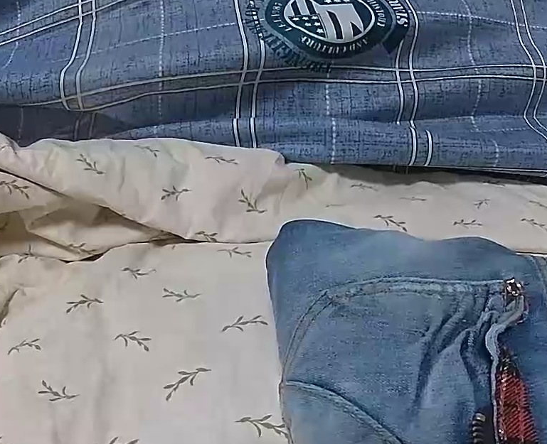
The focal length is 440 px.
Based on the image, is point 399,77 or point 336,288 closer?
point 336,288

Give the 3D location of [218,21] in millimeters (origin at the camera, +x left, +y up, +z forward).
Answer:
(52, 199, 392)

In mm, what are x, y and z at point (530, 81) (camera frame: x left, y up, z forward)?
(-279, 178, 414)

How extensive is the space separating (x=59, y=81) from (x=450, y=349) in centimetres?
36.4

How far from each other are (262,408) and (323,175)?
0.812ft

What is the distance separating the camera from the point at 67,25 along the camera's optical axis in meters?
0.394

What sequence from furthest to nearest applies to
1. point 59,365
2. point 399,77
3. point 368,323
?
point 399,77 > point 59,365 > point 368,323

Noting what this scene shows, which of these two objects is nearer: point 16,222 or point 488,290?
point 488,290

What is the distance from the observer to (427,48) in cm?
42.1

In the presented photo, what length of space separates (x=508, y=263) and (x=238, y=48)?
0.286 metres

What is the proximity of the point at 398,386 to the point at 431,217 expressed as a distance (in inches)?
9.35

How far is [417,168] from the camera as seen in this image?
0.412 meters

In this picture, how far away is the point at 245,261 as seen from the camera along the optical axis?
0.310 m

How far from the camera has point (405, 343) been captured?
156mm

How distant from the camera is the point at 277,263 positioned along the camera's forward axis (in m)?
0.228

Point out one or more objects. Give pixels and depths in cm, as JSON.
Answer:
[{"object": "cream leaf-print comforter", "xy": [117, 349], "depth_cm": 23.4}, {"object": "open zipper", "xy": [513, 412], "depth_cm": 12.1}, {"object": "folded jeans", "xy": [437, 441], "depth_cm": 11.8}, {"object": "blue plaid pillow", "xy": [287, 29], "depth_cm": 38.4}]

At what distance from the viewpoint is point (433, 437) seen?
0.392 ft

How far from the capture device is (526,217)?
35.7 centimetres
